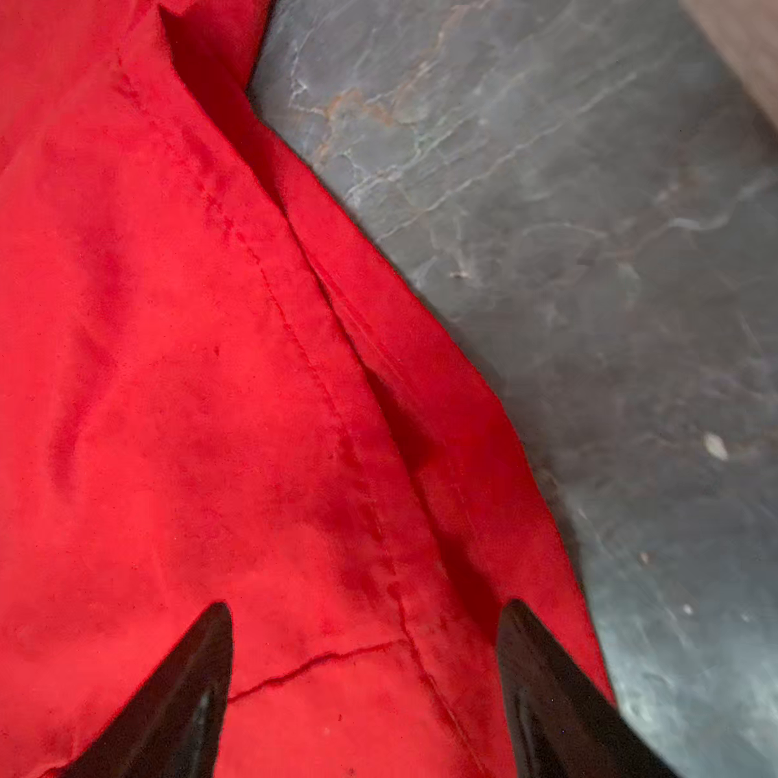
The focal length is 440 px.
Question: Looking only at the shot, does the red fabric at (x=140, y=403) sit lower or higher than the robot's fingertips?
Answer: higher

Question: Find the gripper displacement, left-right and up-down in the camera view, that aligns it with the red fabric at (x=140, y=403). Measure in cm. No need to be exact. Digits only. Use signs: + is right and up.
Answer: (-8, 0)

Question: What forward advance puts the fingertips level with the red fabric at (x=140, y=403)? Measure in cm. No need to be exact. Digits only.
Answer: 9

